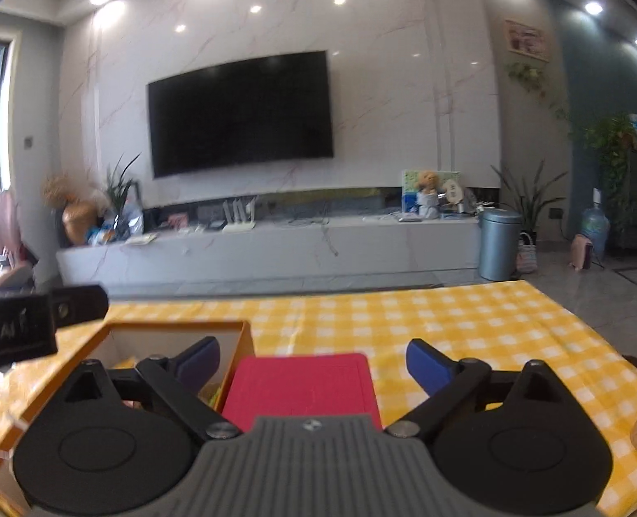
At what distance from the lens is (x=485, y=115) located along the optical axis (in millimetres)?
1613

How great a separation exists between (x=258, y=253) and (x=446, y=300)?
4.162 feet

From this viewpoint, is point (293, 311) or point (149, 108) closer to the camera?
point (293, 311)

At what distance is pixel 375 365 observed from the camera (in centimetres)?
44.3

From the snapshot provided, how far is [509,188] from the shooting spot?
172.1cm

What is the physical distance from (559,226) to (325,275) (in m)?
1.853

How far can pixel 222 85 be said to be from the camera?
1.534 meters

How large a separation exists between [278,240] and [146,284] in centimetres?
94.9

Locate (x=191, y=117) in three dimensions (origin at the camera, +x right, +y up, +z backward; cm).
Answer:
(-75.3, 84.9, -160.0)

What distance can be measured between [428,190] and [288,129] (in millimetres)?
880

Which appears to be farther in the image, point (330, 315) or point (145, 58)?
point (145, 58)

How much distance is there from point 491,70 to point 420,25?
54.3 centimetres

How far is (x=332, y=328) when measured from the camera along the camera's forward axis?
1.788 ft

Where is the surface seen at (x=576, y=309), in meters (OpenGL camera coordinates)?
(1.320, -0.244, -1.151)

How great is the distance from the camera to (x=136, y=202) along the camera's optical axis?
1849mm

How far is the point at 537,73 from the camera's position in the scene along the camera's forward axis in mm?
1465

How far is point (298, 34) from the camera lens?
1.506 metres

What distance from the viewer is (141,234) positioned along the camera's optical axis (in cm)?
186.8

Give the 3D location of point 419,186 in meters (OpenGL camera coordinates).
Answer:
(0.600, 0.430, -1.749)

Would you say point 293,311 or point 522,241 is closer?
point 293,311

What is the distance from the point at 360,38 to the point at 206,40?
37.89 inches
